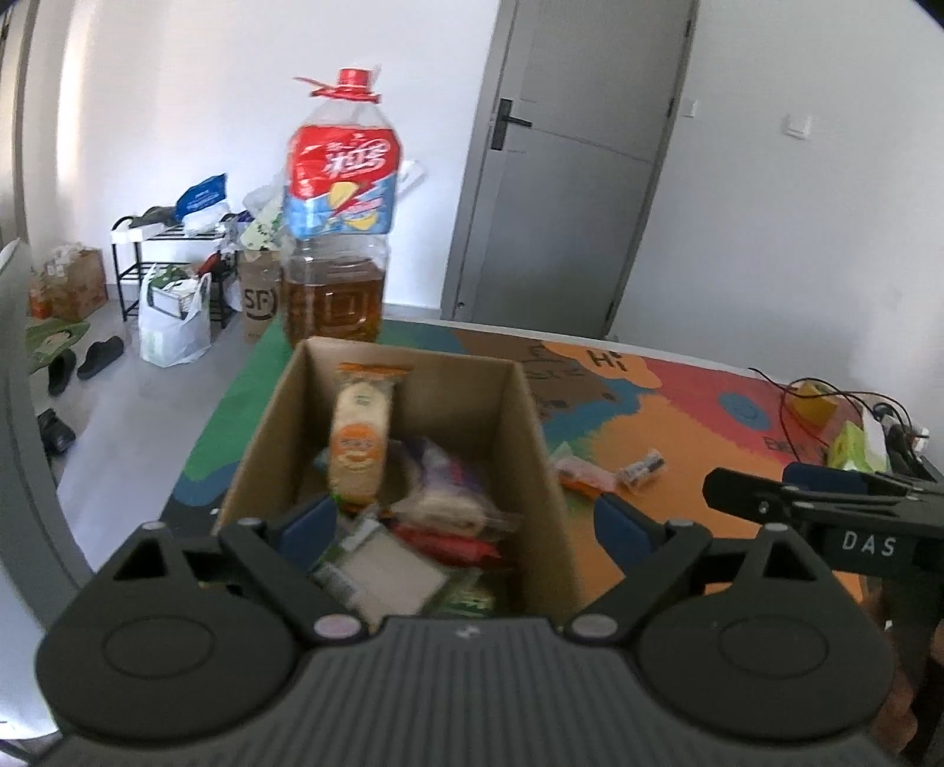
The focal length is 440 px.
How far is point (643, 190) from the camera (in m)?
1.803
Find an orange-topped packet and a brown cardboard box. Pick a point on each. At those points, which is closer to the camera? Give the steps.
Orange-topped packet: at (365, 397), depth ≈ 28.3 cm
Brown cardboard box: at (473, 406), depth ≈ 32.9 cm
Depths: 28.3 < 32.9
Answer: orange-topped packet
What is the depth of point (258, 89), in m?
1.385
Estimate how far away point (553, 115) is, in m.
1.590
